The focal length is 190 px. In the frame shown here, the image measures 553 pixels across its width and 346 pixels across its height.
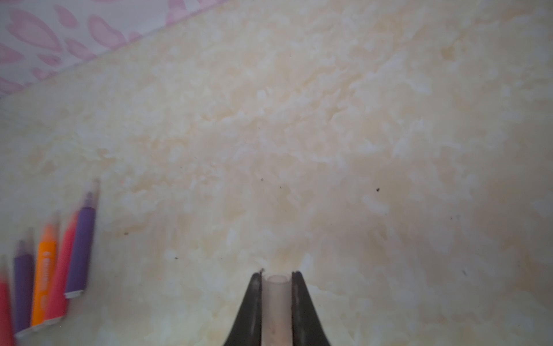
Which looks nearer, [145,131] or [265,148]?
[265,148]

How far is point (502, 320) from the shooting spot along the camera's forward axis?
145mm

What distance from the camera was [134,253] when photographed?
0.23m

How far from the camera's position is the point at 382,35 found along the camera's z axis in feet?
0.81

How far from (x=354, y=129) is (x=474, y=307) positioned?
0.17 meters

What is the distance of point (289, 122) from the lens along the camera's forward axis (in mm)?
240

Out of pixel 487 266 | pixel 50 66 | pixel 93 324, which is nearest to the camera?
pixel 487 266

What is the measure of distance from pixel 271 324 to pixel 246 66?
29.4cm

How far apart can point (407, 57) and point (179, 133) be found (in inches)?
12.12

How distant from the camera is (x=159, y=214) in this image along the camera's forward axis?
0.24m

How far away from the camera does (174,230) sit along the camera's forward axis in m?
0.23

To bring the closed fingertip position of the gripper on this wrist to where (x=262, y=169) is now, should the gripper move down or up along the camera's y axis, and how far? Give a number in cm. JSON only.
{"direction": "up", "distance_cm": 5.6}

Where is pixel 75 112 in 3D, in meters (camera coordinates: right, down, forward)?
(-0.365, -0.106, 0.353)

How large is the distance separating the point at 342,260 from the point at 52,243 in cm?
37.5

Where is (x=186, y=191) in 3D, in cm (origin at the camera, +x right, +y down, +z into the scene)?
(-11.2, 2.1, 24.4)

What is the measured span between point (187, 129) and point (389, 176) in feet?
0.85

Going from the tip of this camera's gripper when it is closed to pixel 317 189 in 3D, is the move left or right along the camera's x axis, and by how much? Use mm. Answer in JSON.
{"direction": "right", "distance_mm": 47}

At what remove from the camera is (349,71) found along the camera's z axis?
9.54 inches

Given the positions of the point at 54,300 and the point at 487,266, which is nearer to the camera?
the point at 487,266

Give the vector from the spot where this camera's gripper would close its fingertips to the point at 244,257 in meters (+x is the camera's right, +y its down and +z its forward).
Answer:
(-0.031, 0.032, 0.108)

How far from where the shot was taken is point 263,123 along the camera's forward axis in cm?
24.9

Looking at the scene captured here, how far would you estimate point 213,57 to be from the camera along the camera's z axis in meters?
0.31

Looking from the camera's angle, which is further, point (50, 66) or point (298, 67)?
point (50, 66)

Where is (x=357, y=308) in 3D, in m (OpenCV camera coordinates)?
(0.071, 0.109, 0.168)

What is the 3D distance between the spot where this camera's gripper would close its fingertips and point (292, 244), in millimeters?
104

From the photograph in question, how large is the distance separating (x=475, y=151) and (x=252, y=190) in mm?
224

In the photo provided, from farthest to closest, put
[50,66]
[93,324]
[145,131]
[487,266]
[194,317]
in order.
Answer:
[50,66]
[145,131]
[93,324]
[194,317]
[487,266]
